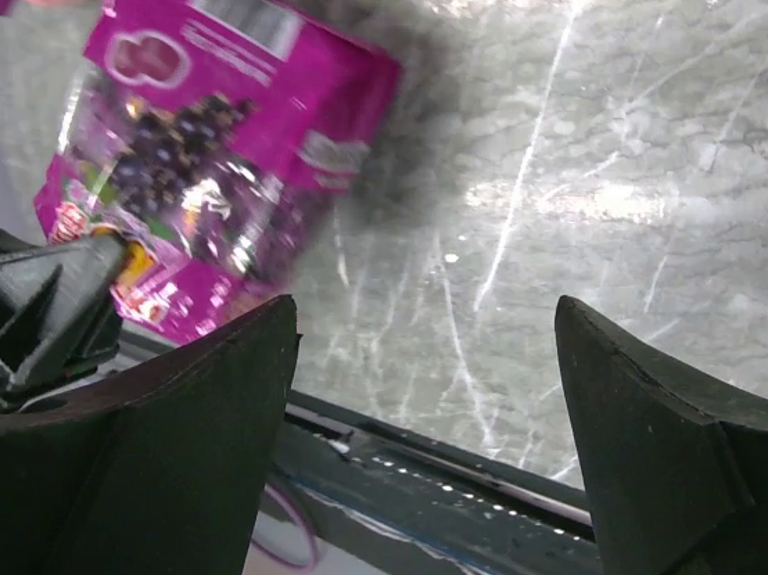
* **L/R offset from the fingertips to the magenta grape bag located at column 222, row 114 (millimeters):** left: 89
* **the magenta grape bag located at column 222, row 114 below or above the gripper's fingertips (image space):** above
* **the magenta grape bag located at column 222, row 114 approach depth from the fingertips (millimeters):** 105
